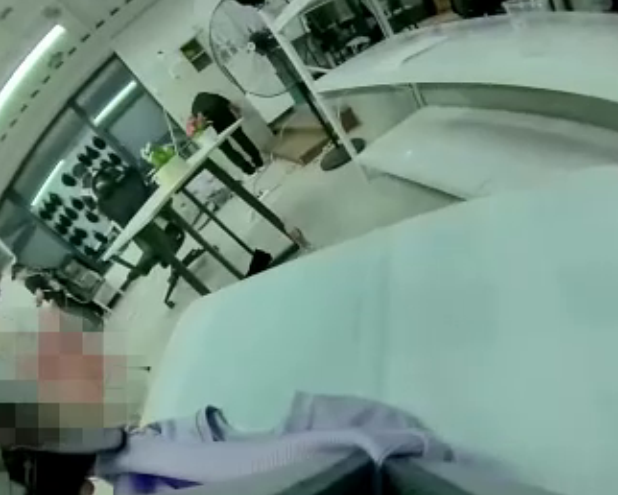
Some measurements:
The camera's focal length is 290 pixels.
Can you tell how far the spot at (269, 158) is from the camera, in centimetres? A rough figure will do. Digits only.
376
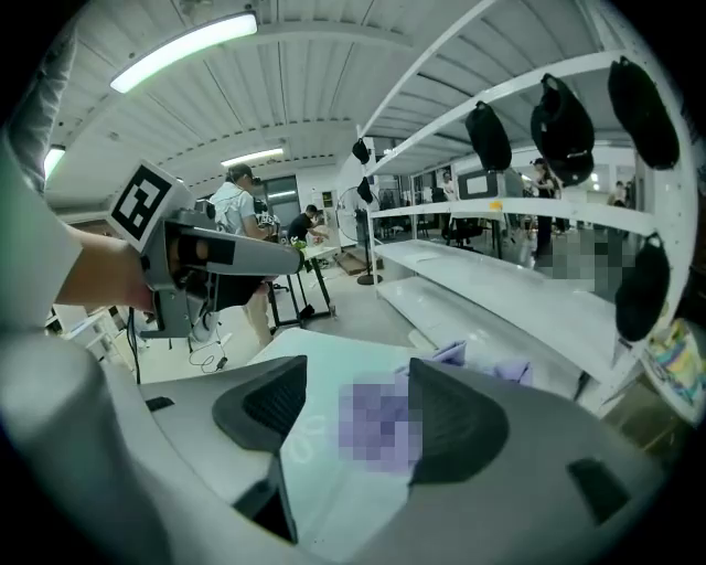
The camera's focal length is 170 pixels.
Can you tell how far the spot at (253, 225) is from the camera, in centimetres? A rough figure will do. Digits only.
100
